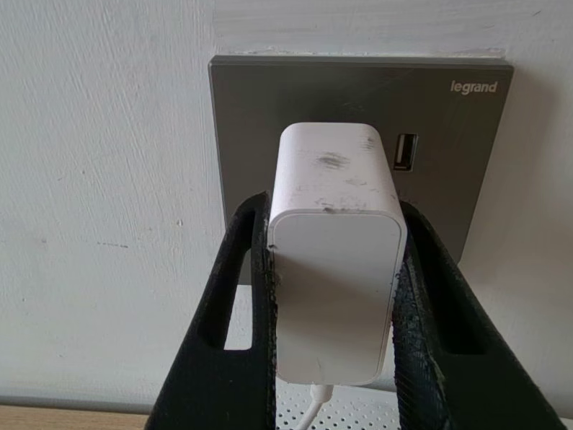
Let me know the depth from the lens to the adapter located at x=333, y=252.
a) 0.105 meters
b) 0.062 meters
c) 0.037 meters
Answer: a
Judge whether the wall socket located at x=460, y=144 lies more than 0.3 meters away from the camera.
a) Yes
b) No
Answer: b
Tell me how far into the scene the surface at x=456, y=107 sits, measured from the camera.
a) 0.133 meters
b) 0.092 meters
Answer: a
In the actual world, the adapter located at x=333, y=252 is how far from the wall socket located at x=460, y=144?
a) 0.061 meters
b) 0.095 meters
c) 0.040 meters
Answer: a
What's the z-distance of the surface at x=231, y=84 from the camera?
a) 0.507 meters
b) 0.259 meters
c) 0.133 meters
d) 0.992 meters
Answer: c
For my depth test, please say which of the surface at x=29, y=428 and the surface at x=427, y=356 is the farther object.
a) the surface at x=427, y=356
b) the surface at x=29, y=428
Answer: b
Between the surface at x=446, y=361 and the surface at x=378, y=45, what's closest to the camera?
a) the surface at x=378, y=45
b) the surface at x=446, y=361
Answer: b
